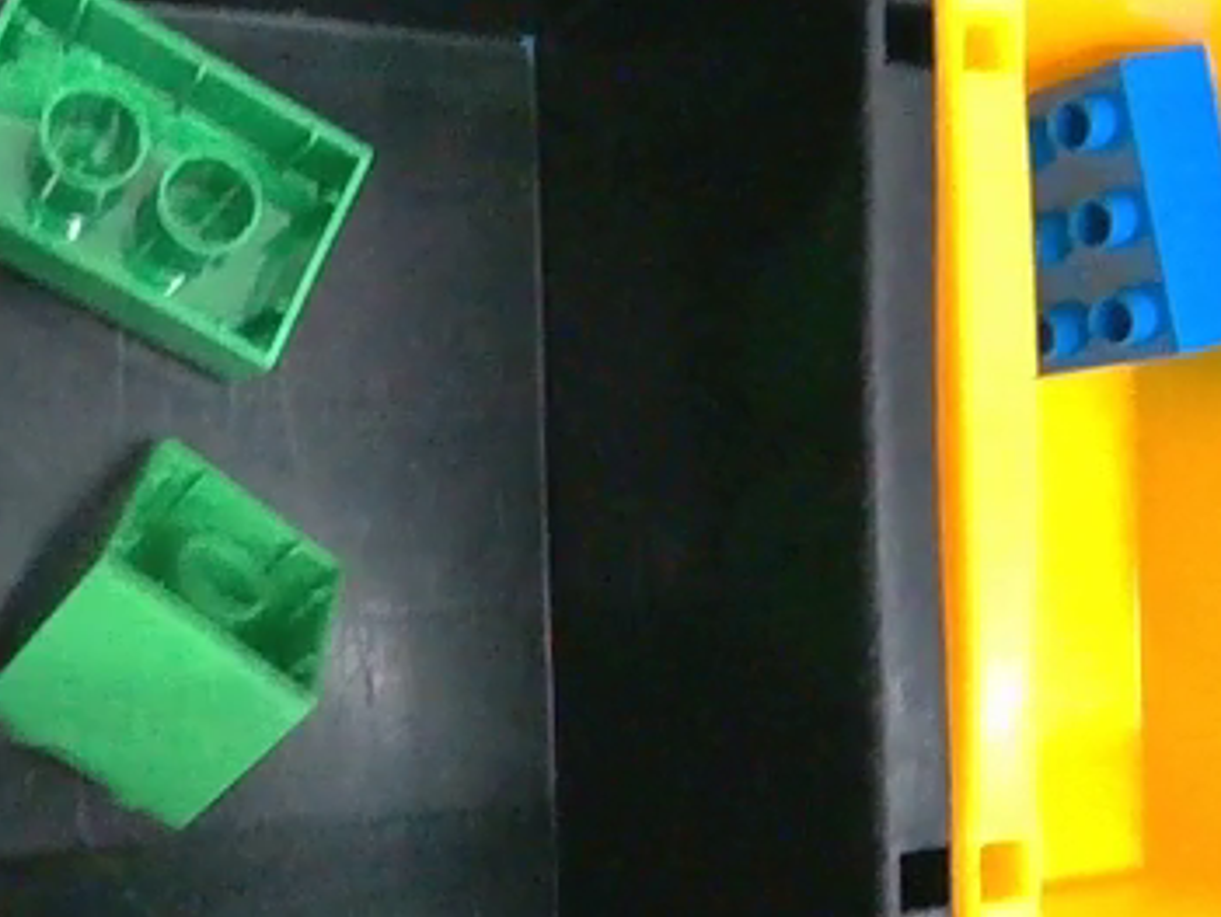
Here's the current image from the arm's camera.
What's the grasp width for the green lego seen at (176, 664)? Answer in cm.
3.1 centimeters

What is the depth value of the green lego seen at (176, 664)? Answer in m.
0.165 meters

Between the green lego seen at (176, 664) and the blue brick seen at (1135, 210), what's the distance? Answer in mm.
167 millimeters

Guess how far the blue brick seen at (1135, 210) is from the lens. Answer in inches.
8.6 inches

